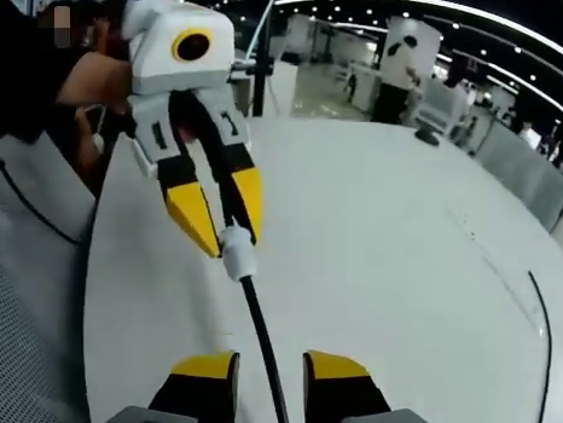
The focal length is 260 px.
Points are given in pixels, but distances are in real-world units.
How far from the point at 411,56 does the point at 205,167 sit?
11.388 feet

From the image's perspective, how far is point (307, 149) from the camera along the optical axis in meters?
0.523

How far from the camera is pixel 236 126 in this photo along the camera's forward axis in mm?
183

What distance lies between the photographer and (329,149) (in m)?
0.543

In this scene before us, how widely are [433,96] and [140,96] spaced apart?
3106 millimetres

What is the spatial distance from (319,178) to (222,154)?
0.940 feet

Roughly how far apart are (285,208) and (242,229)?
0.198 meters

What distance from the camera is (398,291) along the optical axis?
0.873ft

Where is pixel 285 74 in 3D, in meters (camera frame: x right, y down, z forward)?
(0.052, -1.078, 1.805)

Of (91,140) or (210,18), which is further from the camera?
(91,140)

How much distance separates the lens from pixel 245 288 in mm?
142

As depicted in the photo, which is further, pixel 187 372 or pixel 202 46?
pixel 202 46

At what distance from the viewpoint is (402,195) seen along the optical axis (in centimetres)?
44.6

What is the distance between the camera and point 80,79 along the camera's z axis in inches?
6.93

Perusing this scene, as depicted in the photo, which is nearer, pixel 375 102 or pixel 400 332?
pixel 400 332

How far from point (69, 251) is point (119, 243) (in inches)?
2.59

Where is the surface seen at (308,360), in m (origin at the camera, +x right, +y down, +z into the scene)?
(0.012, 0.061, 0.092)

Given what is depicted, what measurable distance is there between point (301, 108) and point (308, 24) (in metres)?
2.933

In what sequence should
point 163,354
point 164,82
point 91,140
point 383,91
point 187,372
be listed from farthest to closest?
point 383,91 → point 91,140 → point 163,354 → point 164,82 → point 187,372

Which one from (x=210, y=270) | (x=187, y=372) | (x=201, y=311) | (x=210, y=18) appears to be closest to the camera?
(x=187, y=372)

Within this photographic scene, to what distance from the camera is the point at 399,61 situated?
2.680m

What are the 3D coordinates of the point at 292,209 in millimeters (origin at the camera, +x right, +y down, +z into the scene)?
(16, -3, 352)

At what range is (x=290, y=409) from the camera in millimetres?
156
